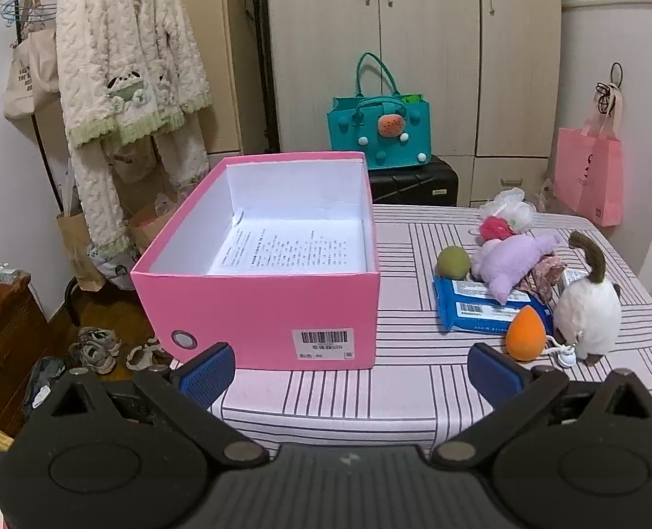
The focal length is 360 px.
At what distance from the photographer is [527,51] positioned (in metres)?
0.98

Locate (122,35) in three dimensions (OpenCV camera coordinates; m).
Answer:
(-0.557, -0.609, 0.718)

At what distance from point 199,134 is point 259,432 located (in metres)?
1.21

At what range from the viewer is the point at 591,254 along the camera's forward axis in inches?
10.30

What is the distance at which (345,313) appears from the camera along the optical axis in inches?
10.80

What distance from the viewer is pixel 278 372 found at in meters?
0.32

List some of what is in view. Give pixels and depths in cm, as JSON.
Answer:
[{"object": "barcode label", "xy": [324, 341], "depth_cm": 29.3}, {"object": "striped counter", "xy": [392, 389], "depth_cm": 29.8}, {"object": "open pink box", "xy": [256, 302], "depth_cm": 27.1}, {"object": "printed sheet", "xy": [295, 253], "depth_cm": 47.9}]

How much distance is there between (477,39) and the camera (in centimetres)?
97.8

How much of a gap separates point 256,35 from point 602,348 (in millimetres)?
1479

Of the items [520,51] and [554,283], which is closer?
[554,283]

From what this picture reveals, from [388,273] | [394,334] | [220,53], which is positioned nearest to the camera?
[394,334]

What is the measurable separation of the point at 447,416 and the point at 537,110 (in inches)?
51.08

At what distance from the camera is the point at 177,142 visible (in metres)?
1.17

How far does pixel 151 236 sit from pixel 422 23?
3.672 ft

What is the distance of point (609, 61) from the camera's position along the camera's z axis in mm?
737

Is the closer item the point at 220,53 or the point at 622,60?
the point at 622,60

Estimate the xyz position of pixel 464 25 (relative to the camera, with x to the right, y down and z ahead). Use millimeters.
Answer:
(447, -800, 952)

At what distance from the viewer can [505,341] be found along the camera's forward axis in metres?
0.31
